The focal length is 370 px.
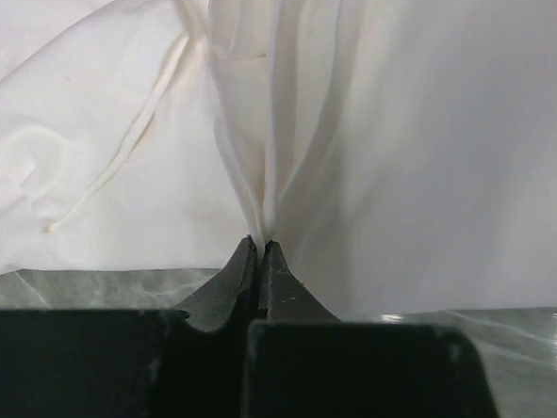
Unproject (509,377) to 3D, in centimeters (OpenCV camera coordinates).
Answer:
(11.5, 8.4, 18.2)

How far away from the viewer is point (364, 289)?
0.653 ft

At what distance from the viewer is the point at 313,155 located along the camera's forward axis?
19.4 cm

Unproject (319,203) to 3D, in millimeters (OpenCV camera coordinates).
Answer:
(22, -3, 198)

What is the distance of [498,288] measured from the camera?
180 millimetres

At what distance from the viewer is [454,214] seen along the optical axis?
18.2 cm

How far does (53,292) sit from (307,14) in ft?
0.909

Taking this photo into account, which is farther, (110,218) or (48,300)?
(48,300)

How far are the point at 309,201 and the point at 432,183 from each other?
6.3 cm

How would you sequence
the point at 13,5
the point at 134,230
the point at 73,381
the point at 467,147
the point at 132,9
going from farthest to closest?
the point at 13,5
the point at 134,230
the point at 132,9
the point at 467,147
the point at 73,381

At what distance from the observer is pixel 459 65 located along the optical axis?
175mm

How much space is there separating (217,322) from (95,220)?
0.762ft

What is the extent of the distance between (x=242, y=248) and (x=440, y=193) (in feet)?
0.352

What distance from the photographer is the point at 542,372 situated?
17.7 centimetres

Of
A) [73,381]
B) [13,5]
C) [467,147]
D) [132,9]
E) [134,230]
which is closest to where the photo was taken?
[73,381]

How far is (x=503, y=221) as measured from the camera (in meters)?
0.176

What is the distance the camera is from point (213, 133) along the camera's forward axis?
228mm

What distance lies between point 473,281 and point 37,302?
32.1cm

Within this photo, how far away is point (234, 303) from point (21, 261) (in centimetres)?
29.5

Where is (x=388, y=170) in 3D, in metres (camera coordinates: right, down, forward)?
(0.057, -0.020, 0.189)

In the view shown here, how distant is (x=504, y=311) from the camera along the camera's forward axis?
0.590 feet

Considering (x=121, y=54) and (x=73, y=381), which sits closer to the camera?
(x=73, y=381)

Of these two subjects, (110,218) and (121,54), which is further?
(110,218)
